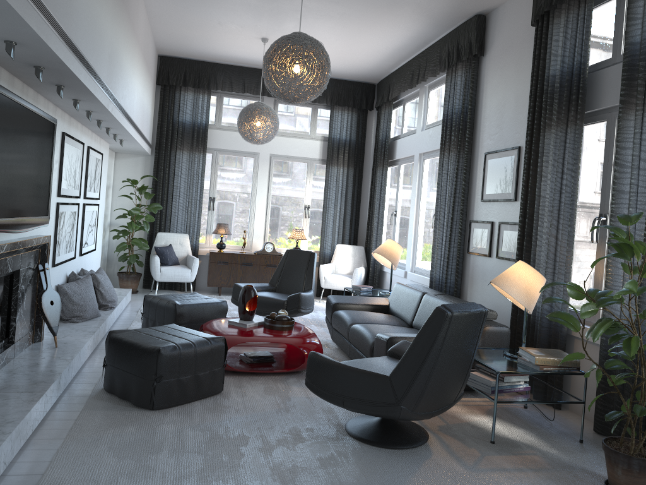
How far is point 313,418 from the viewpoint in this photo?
3314 mm

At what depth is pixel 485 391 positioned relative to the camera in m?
3.28

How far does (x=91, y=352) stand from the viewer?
4408 mm

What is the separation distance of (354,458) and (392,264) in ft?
11.3

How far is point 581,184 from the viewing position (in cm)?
403

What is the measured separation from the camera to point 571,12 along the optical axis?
13.3 ft

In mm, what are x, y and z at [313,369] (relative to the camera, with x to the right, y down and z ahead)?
(-50, 825, 3082)

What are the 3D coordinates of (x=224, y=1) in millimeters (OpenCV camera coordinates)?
(-1002, -2215, 5673)

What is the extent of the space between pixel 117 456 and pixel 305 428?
1.01 metres

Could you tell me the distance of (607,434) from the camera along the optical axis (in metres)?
3.40

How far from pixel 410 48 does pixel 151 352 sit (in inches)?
193

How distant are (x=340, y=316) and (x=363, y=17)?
309cm

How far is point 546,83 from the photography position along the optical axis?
426 centimetres

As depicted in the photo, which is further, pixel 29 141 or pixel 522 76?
pixel 522 76

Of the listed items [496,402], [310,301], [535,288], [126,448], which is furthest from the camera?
[310,301]

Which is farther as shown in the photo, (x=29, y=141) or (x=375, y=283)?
(x=375, y=283)

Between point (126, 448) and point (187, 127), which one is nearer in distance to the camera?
point (126, 448)

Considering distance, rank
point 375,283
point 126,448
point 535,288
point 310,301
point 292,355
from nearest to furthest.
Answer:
point 126,448 < point 535,288 < point 292,355 < point 310,301 < point 375,283

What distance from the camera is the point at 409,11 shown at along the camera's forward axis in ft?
18.2

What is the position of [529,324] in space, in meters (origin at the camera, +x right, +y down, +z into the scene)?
(1.58, 0.79, 4.27)

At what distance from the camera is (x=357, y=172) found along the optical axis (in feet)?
28.1

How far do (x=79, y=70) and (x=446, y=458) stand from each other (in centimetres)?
293

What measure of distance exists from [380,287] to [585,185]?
4305 millimetres
